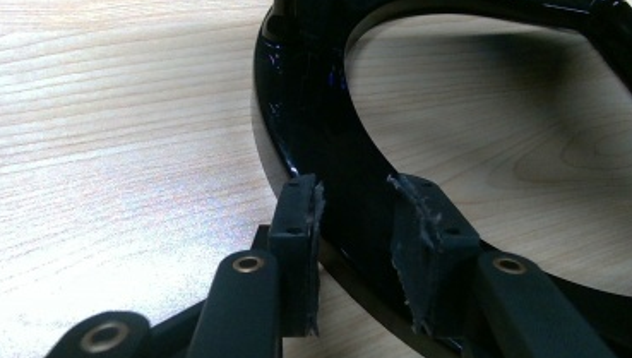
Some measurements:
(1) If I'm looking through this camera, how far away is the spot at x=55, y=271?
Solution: Maybe 10.4 centimetres.
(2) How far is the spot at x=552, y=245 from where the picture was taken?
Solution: 13.3 centimetres or so.
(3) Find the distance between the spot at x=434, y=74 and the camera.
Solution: Close to 18.8 centimetres.
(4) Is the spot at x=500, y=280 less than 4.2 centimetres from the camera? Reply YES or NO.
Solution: NO.
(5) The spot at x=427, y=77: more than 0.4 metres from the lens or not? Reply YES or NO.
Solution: NO.
